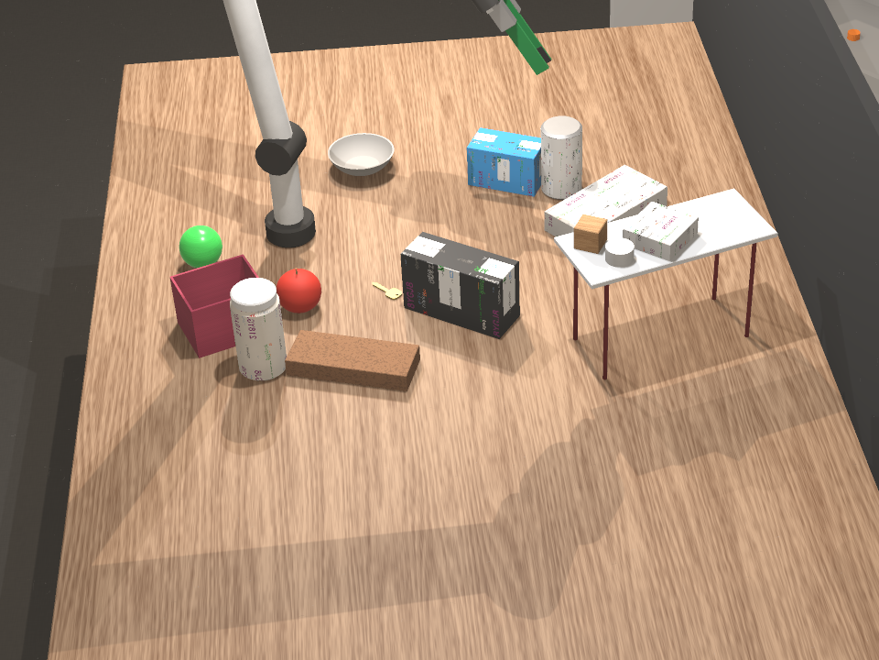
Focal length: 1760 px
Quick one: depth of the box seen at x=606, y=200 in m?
Around 2.76 m.
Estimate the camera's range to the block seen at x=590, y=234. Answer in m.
The camera is 2.39 m from the block seen at x=590, y=234.
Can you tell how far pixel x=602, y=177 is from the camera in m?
Roughly 2.88 m.
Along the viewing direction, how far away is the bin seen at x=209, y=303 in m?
The depth is 2.63 m.
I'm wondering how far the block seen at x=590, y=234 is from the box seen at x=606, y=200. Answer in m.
About 0.38 m apart.
